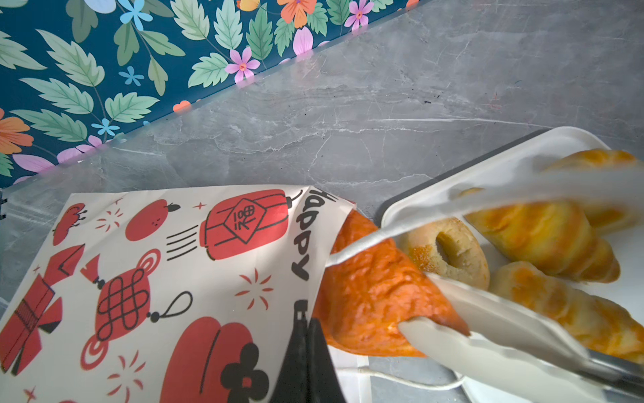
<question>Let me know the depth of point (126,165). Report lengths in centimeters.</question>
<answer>approx. 35.7 cm</answer>
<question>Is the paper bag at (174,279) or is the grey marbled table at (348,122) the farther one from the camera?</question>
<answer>the grey marbled table</answer>
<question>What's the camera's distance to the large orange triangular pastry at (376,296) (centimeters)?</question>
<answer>approx. 14.6 cm</answer>
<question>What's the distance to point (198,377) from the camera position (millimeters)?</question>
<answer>approx. 119 mm</answer>
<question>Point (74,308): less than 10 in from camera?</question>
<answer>yes</answer>
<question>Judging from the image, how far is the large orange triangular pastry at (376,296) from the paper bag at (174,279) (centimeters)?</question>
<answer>approx. 13.7 cm</answer>
